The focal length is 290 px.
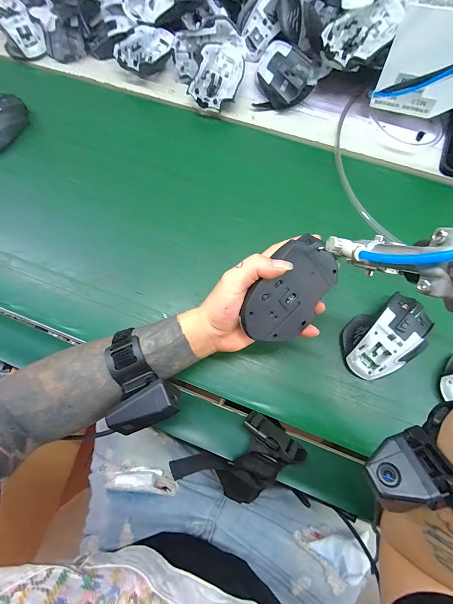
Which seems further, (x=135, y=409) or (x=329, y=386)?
(x=329, y=386)

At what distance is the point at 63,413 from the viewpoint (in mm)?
287

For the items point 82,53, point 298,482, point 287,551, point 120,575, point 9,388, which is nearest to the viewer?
point 120,575

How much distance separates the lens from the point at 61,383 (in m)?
0.284

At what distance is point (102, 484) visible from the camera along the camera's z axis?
467 millimetres

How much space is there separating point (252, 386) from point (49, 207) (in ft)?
1.349

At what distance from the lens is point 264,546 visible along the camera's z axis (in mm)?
424

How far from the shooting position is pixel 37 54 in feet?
1.700

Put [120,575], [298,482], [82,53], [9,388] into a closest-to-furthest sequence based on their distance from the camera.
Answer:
[120,575], [9,388], [298,482], [82,53]

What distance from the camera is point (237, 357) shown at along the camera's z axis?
1.230 feet

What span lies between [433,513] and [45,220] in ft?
1.838

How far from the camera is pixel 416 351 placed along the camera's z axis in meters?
0.345

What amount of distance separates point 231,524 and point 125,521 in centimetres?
15.5

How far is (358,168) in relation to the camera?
497mm

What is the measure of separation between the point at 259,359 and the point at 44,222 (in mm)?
387

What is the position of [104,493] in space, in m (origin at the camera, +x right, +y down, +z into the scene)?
(-0.189, 0.297, 0.455)

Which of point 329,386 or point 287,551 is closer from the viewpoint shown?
point 329,386

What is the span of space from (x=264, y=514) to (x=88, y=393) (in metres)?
0.353

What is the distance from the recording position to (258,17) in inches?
18.07

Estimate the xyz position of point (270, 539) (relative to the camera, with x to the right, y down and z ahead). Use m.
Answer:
(0.065, 0.346, 0.428)

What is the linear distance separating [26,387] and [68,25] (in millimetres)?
600

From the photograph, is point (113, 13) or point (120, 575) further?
point (113, 13)

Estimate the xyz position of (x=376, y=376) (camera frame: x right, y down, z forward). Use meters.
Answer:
(0.176, 0.087, 0.346)
